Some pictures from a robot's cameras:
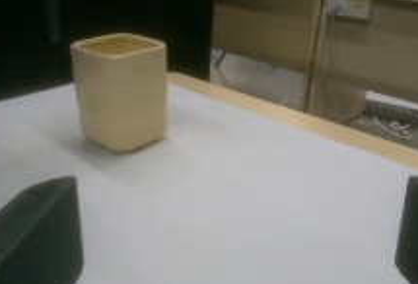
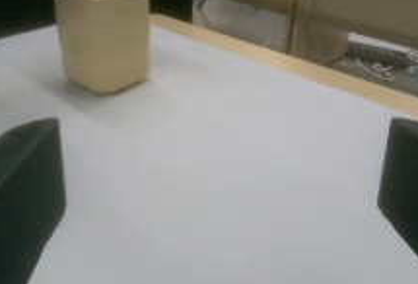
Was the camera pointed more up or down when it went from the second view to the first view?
Up

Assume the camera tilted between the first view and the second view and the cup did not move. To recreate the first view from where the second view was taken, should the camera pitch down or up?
Up

